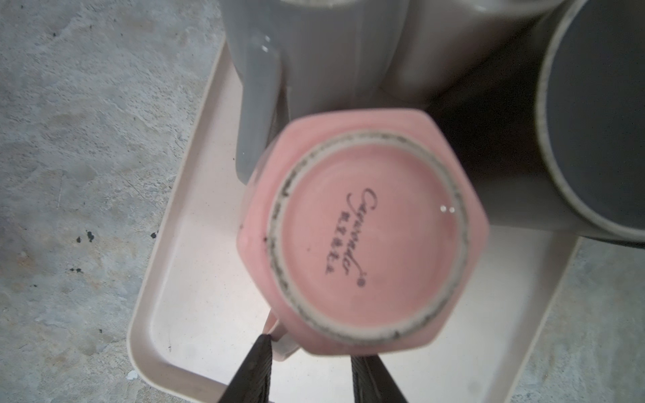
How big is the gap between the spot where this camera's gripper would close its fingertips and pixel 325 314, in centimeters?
4.9

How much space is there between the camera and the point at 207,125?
15.8 centimetres

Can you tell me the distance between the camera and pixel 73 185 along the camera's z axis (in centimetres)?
16.3

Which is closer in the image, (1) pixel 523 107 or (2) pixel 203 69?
(1) pixel 523 107

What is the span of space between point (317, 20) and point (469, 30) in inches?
2.72

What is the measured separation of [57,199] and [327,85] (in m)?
0.208

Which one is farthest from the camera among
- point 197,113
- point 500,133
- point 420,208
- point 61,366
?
point 61,366

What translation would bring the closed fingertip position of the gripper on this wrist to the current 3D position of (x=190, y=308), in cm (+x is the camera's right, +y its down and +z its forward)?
(-8.7, 1.2, 7.3)

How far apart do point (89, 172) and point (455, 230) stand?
0.738 ft

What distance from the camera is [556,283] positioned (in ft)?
0.528

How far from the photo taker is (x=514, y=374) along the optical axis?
16.5 cm

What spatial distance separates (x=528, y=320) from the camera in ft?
0.547

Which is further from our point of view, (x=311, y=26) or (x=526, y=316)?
(x=526, y=316)

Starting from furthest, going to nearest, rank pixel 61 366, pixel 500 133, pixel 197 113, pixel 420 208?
1. pixel 61 366
2. pixel 197 113
3. pixel 500 133
4. pixel 420 208

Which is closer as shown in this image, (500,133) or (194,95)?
(500,133)

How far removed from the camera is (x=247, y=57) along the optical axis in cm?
7.5

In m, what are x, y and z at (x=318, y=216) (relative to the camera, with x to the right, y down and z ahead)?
(0.002, 0.000, 0.055)

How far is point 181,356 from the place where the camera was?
0.555 feet

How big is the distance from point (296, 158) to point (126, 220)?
0.173 m

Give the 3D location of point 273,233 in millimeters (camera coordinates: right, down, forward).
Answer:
(-8, 4, 52)

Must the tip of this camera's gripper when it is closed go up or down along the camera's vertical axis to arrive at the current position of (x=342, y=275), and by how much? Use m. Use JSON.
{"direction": "up", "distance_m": 0.037}

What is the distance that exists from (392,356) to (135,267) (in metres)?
0.203

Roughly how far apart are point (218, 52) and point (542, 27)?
168 millimetres

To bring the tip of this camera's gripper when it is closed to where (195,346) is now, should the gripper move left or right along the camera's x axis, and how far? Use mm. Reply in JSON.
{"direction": "left", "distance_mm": 84}

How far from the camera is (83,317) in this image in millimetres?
170

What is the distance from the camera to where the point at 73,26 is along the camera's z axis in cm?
15.6

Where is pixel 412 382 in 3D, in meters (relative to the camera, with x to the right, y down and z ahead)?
(0.079, 0.118, 0.173)
